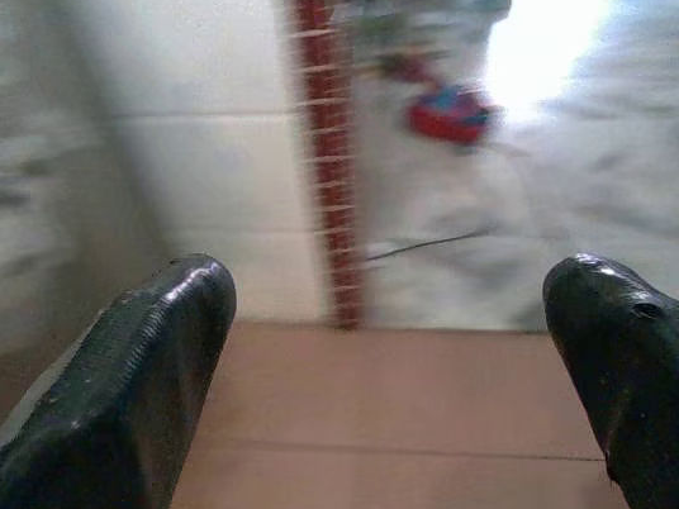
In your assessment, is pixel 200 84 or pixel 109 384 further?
pixel 200 84

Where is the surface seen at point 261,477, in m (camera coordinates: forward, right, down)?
(0.872, -0.131, 0.379)

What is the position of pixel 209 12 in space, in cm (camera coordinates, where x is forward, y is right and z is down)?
(71.7, -17.9, -33.5)

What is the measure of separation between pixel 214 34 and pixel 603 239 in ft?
3.215

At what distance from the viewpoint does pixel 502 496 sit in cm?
81.6

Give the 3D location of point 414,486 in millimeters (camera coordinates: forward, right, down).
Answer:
(839, 124, 383)

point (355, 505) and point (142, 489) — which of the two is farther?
point (355, 505)

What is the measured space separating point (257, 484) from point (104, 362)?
35.10 inches

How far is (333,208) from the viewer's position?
0.897 m

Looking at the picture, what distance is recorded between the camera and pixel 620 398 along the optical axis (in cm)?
7.3

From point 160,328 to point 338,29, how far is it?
724 millimetres

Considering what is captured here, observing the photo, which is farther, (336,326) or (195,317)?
(336,326)

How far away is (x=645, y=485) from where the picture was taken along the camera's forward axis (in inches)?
2.72

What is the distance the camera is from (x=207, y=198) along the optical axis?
91.8 cm

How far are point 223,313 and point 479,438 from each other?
88.3cm

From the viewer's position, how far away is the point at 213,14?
0.719m

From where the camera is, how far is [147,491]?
0.066 metres

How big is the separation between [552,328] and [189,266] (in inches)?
2.74

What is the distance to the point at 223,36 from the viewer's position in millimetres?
737

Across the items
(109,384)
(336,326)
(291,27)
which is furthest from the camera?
(336,326)

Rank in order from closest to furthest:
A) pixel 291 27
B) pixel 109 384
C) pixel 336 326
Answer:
pixel 109 384 → pixel 291 27 → pixel 336 326

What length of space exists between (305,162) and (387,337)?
0.407 m

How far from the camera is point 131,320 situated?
0.070m
